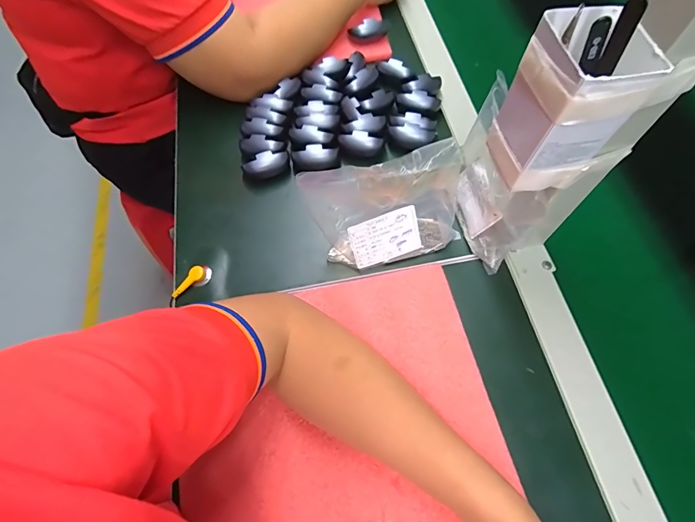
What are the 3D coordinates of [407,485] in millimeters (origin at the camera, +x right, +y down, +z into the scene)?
(49, 184, 310)

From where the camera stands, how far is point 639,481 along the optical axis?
0.31 meters

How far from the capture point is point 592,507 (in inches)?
12.16

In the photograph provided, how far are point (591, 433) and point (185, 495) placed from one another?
0.35 m

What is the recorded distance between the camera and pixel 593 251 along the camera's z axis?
536mm

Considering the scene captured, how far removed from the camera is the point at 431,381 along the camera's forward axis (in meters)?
0.34

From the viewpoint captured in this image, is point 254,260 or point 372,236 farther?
point 254,260

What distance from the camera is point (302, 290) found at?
15.10 inches

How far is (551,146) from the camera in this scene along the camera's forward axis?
245mm

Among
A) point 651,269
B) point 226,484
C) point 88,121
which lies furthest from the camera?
point 88,121

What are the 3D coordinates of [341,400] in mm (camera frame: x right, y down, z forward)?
(-4, 103, 279)

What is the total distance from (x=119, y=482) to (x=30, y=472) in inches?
1.99

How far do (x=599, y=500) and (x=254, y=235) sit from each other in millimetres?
402

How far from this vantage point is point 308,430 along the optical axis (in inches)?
12.99

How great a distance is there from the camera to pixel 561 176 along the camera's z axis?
28.1 centimetres

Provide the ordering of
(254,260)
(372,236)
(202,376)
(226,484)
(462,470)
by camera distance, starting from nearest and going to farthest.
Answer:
1. (202,376)
2. (462,470)
3. (226,484)
4. (372,236)
5. (254,260)

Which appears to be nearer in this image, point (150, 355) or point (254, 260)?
point (150, 355)

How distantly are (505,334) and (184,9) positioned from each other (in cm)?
47.5

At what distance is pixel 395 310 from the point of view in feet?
1.22

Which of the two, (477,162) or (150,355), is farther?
(477,162)

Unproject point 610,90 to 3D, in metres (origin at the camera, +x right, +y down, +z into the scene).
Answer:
(0.141, -0.091, 0.203)

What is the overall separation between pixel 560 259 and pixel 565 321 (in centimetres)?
24.1

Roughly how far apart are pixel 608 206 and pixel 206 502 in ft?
1.94
